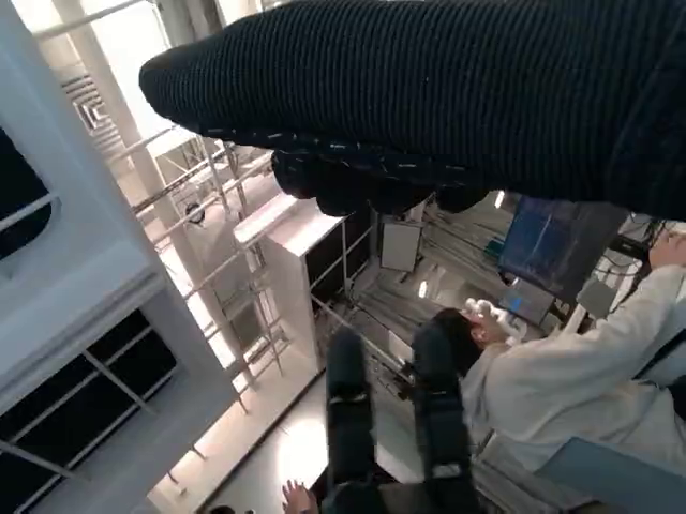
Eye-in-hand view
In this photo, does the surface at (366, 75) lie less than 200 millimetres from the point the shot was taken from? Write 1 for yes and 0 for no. 1
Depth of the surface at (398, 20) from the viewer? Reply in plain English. The distance from the camera to the surface at (398, 20) is 65 millimetres.
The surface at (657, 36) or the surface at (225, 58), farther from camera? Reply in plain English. Between the surface at (225, 58) and the surface at (657, 36), the one that lies farther from the camera is the surface at (225, 58).
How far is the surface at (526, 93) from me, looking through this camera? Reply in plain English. The depth of the surface at (526, 93) is 58 millimetres.
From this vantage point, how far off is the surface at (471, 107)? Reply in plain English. The distance between the lens and the surface at (471, 107) is 62 millimetres.
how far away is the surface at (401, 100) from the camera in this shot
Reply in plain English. The surface at (401, 100) appears at a camera distance of 66 millimetres.
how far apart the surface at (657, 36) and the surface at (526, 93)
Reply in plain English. In the real scene, the surface at (657, 36) and the surface at (526, 93) are separated by 14 millimetres, point to point.
